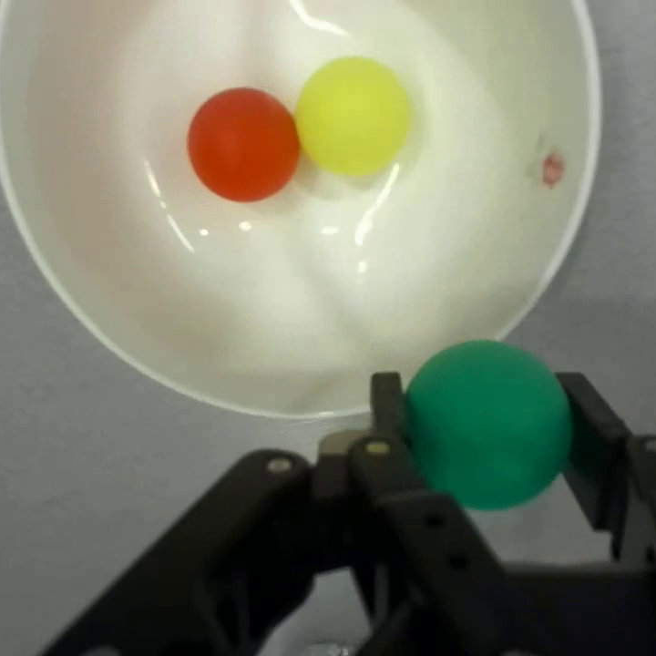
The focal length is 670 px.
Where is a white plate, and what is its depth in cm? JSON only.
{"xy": [285, 294], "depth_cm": 26.8}
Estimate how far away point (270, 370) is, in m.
0.241
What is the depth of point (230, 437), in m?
0.317
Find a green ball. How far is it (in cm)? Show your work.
Location: (487, 404)
Endpoints: (483, 341), (497, 508)
Size in pixels = sqrt((497 - 483)^2 + (508 - 341)^2) = 168 px
True size: about 3.8 cm
Depth = focal length * true size / size in pixels = 670 * 3.8 / 168 = 15.2 cm
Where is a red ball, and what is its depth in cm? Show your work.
Location: (244, 138)
Endpoints: (229, 89), (257, 200)
Size in pixels = sqrt((257 - 229)^2 + (200 - 89)^2) = 114 px
True size: about 3.8 cm
Depth = focal length * true size / size in pixels = 670 * 3.8 / 114 = 22.3 cm
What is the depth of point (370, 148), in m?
0.225
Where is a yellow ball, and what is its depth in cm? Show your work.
Location: (353, 112)
Endpoints: (336, 172), (370, 59)
Size in pixels = sqrt((370 - 336)^2 + (172 - 59)^2) = 118 px
True size: about 3.8 cm
Depth = focal length * true size / size in pixels = 670 * 3.8 / 118 = 21.6 cm
